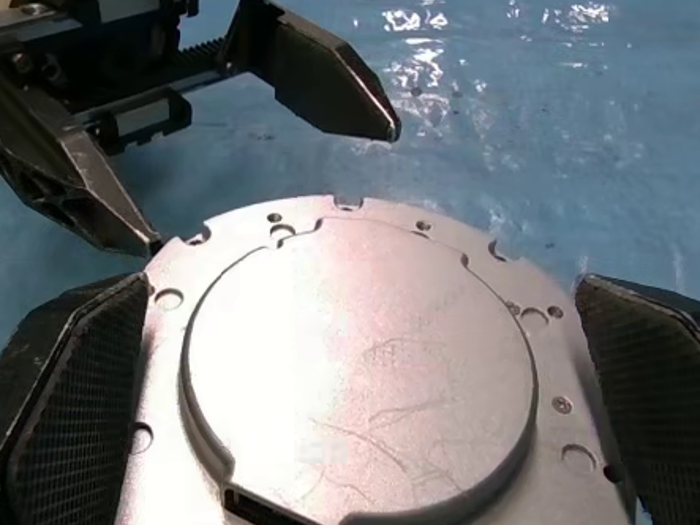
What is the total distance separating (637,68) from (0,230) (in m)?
0.258

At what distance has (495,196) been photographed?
20.8cm

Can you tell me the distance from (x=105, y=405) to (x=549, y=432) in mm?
61

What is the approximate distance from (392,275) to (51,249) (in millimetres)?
131

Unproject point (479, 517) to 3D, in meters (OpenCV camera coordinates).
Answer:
(0.016, 0.032, 0.081)

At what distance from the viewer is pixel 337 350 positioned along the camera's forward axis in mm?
93

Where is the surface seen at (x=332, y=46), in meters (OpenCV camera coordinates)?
(-0.005, -0.060, 0.173)

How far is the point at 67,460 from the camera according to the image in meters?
0.068

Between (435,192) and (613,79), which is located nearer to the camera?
(435,192)

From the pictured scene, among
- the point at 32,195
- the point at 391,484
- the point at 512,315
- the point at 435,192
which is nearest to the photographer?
the point at 391,484

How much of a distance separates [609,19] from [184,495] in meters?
0.310

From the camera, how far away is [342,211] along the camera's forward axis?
0.120 m

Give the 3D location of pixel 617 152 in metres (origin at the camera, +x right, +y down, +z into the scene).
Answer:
(0.093, -0.038, 0.225)

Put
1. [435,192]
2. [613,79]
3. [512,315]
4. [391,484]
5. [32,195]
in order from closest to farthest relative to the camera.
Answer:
[391,484] → [512,315] → [32,195] → [435,192] → [613,79]

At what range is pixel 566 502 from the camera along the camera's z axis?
84 millimetres

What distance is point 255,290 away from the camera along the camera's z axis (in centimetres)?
10.0

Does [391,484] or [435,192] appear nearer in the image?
[391,484]

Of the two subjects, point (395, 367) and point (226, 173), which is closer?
point (395, 367)

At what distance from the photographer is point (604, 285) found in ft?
0.312

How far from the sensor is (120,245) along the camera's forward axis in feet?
0.421

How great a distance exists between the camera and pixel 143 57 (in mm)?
181

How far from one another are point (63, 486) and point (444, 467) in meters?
0.046

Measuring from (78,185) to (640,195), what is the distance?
17.1 centimetres
